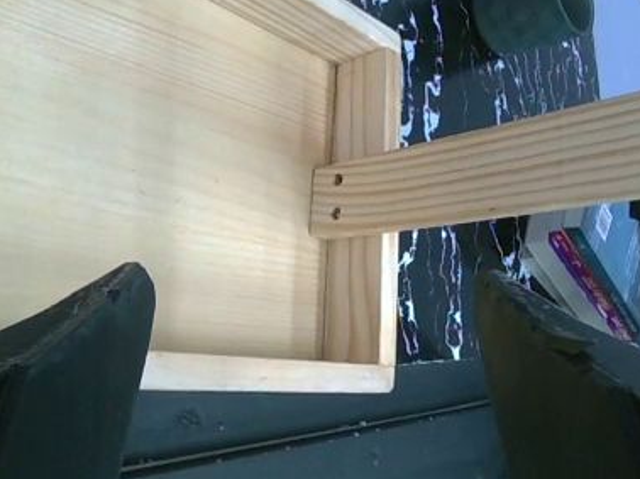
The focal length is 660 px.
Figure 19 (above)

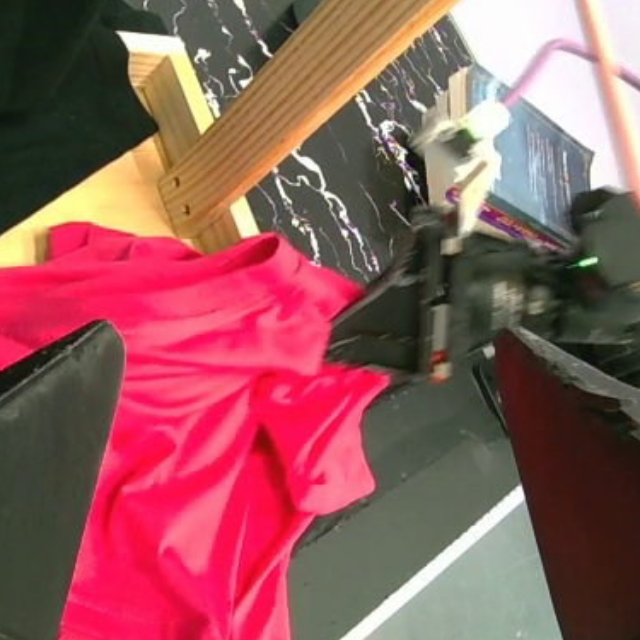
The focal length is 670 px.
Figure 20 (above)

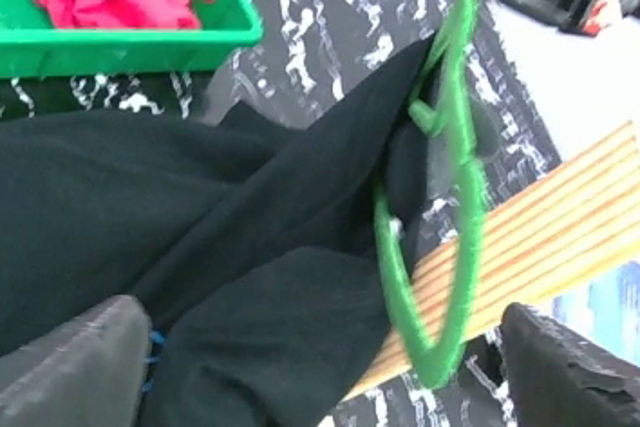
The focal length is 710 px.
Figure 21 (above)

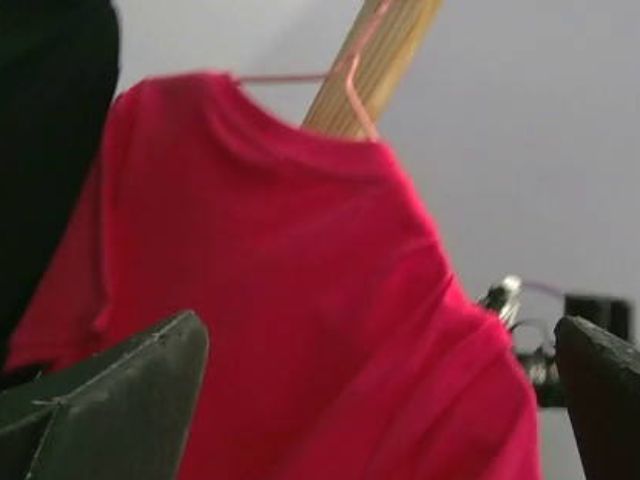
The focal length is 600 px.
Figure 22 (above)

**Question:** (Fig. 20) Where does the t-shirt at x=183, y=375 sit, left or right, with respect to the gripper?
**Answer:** left

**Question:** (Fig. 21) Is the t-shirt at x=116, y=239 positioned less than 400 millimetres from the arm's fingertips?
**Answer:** yes

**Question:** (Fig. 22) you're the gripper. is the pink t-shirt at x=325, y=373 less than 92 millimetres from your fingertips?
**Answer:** no

